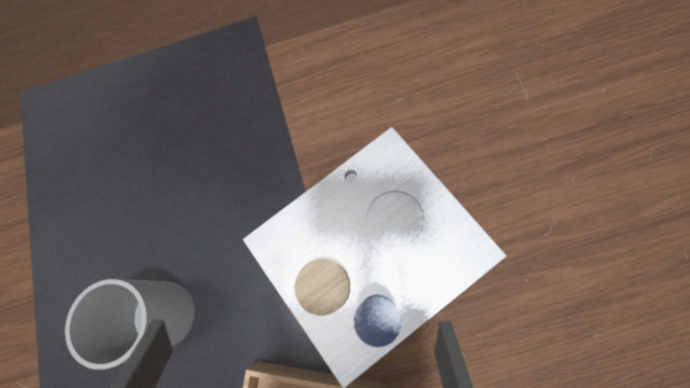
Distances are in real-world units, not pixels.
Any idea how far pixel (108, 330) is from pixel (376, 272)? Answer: 205 mm
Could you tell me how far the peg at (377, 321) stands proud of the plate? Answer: 50 mm
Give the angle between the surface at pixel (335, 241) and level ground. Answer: 0°
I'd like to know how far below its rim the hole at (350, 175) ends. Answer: 11 mm
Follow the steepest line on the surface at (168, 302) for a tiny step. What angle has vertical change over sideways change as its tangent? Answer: 89°
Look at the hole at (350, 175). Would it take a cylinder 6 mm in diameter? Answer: yes
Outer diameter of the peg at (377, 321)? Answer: 24 mm
